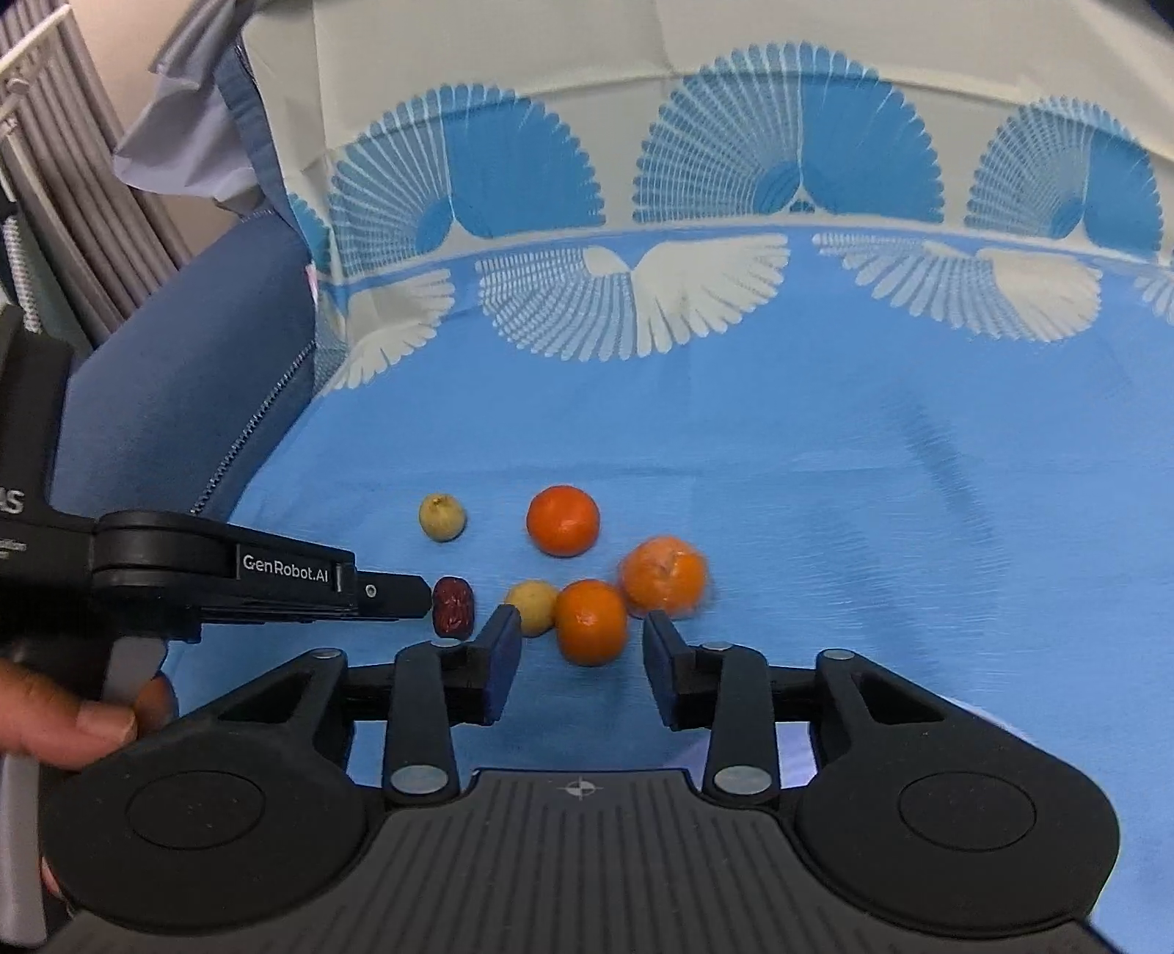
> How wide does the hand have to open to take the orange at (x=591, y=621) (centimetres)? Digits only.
3.2
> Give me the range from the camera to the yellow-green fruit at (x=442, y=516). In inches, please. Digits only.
11.8
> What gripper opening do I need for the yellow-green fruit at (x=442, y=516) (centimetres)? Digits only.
2.8
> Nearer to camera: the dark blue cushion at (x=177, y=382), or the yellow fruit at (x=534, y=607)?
yellow fruit
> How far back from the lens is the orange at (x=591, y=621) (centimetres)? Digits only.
22.8
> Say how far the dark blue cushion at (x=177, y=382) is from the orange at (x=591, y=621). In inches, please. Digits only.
14.1
